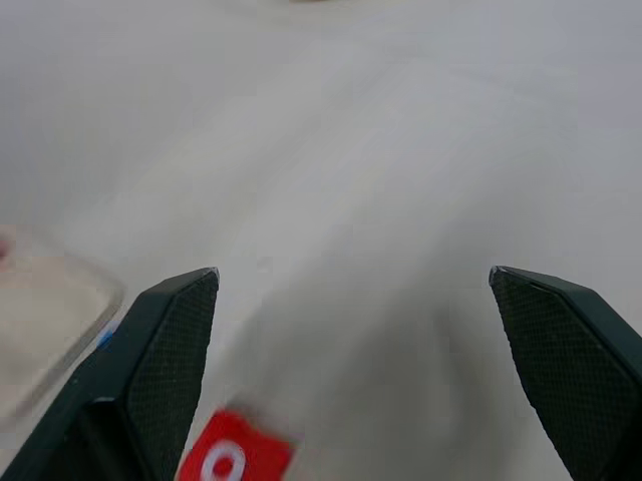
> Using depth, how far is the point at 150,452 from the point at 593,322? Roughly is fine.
8 centimeters
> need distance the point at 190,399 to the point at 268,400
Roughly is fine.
6 centimeters
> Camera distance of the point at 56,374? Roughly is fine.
15 centimeters
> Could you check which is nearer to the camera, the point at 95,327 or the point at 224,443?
the point at 224,443
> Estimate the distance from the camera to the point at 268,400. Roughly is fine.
14 centimeters
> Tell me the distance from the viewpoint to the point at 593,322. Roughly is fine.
7 centimeters
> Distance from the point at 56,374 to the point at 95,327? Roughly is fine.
2 centimeters
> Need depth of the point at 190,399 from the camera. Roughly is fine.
8 centimeters
